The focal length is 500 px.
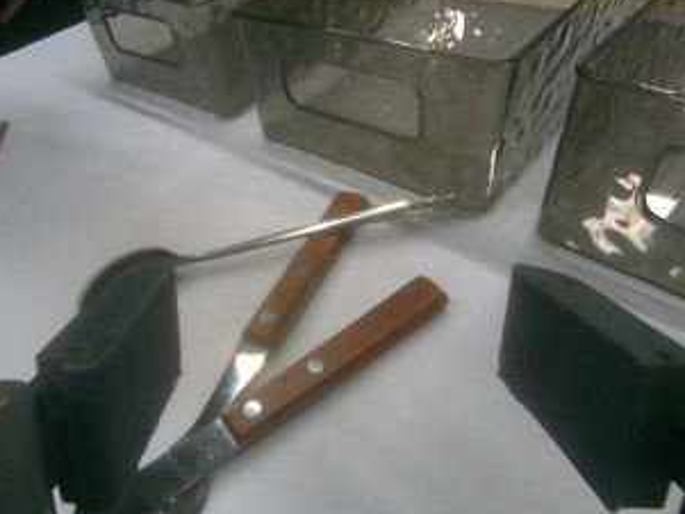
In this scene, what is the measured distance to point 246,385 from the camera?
0.605ft

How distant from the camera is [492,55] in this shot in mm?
361

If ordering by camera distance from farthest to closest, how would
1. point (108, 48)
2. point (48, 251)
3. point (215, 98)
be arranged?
point (108, 48), point (215, 98), point (48, 251)

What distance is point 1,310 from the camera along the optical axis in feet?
0.73

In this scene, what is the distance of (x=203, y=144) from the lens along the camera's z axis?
312 millimetres

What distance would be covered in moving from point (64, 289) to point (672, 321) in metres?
0.26

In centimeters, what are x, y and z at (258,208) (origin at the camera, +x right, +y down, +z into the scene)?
(-4.6, -2.6, 26.3)

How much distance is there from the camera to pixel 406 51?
0.21 m

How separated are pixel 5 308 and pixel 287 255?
139 mm

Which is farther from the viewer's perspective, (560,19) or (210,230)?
(210,230)

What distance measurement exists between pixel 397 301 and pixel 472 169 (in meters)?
0.07

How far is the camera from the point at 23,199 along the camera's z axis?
285 millimetres

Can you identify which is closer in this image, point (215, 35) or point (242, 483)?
point (242, 483)

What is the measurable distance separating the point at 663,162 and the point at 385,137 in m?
0.11

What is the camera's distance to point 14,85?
0.40 metres

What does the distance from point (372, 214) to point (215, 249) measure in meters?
0.08

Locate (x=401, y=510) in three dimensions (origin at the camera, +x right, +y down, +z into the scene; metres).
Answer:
(0.018, 0.079, 0.155)

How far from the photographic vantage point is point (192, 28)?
0.29 m

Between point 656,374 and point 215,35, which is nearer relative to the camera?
point 656,374

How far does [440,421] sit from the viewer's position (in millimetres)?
174

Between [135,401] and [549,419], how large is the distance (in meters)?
0.07

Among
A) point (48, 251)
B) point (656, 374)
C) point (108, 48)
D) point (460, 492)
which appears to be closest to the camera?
point (656, 374)

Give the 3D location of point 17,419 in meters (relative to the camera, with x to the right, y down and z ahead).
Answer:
(-0.039, 0.019, 0.055)
